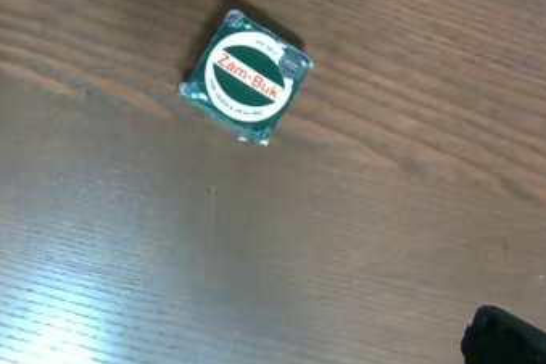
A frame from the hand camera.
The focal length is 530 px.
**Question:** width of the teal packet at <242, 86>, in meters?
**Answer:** 0.060 meters

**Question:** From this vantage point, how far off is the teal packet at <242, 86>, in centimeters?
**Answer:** 32.3 centimeters

